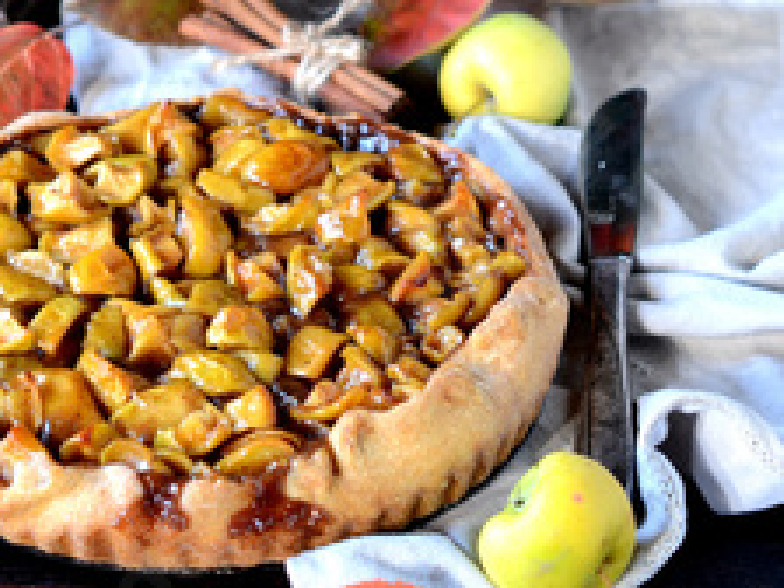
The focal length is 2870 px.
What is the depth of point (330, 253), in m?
0.972
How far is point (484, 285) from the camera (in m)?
0.960
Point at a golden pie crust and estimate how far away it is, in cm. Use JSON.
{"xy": [194, 477], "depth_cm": 89.9}
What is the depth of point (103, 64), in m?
1.136
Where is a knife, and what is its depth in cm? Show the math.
Position in the image: (610, 278)
Edge pixels: (617, 92), (628, 495)
Apparent size = √((628 − 617)² + (495 − 92)²) = 403 px
Real size ≈ 14.3 cm
Distance = focal length × real size / apparent size = 2870 × 14.3 / 403 = 101.8 cm
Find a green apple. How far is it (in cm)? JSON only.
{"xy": [558, 533], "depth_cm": 88.8}
